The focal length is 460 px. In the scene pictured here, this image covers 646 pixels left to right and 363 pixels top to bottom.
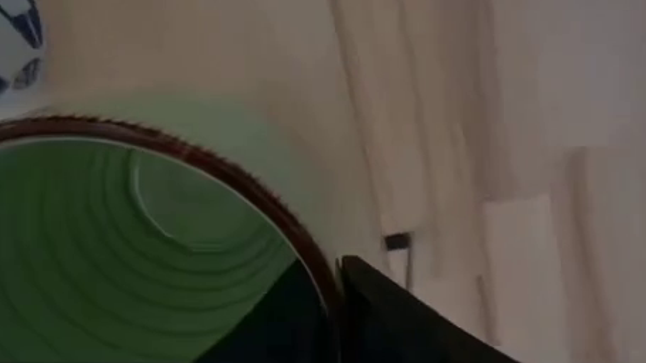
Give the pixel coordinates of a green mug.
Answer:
(105,254)

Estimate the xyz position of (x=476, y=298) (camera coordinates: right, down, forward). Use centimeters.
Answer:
(10.8, 8.3, 32.9)

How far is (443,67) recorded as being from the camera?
0.300 m

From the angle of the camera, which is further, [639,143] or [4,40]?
[639,143]

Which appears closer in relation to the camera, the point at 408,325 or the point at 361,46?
the point at 408,325

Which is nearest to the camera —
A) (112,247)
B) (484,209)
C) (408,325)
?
(408,325)

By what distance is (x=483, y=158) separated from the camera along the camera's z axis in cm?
30.8

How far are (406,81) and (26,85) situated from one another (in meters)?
0.217

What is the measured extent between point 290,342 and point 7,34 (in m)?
0.171

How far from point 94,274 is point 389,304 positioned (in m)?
0.105

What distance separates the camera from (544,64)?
290 mm

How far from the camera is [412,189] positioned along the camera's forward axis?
32.0 cm

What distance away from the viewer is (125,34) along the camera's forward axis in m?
0.179

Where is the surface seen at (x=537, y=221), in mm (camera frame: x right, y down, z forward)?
(141, 27, 311)

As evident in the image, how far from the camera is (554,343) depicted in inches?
12.86

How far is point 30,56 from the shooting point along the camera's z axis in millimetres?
175

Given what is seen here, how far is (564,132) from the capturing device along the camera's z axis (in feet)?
0.973

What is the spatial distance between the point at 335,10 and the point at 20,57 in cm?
19.2
